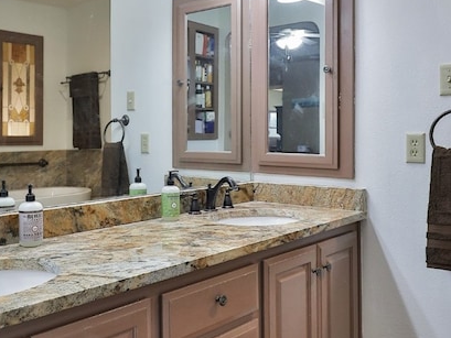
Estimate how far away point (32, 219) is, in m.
1.55
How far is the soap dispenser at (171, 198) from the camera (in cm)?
204.9
